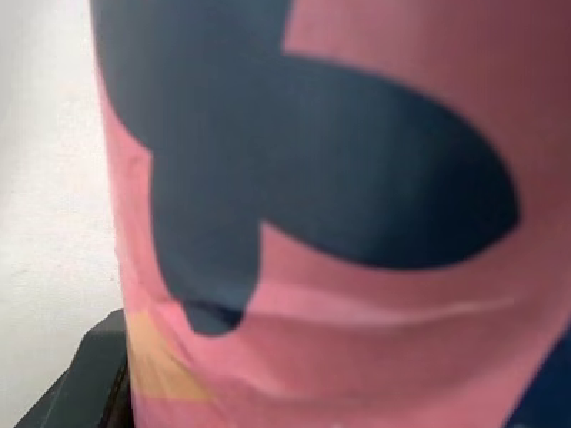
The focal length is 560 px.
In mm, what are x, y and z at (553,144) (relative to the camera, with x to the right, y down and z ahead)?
(22, -6, 46)

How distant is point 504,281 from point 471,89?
0.058ft

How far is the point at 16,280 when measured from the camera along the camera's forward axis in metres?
0.120

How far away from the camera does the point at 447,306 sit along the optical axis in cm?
5.1

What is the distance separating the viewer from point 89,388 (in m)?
0.065

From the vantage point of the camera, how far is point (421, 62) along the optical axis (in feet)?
0.147

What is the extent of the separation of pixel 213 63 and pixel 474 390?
39 mm

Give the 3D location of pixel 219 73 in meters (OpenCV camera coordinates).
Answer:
(-0.006, -0.012, 0.050)

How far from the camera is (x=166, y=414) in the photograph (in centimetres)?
5.7

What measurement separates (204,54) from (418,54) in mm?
18

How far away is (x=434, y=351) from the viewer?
0.053m

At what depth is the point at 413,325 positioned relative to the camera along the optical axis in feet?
0.170

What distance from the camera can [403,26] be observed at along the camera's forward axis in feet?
0.146

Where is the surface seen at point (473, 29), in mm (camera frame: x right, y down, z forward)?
(14, -14, 44)

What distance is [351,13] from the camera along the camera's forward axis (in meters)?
0.045
